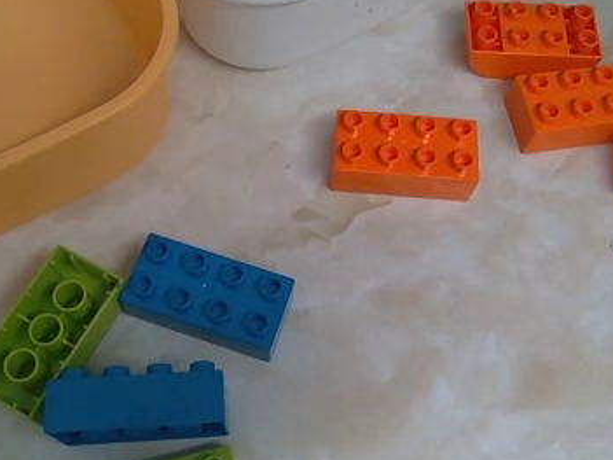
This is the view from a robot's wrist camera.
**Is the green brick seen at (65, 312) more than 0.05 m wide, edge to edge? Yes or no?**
No

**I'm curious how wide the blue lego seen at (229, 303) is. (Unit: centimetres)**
Close to 3.4 cm.

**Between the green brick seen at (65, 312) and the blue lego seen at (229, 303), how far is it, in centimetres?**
I get 6.5 cm.

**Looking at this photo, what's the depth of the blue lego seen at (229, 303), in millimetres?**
Somewhere near 273 mm.

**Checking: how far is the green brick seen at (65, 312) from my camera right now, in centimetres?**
The green brick seen at (65, 312) sits about 27.0 cm away.

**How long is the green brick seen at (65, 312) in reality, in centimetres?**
6.3 cm.

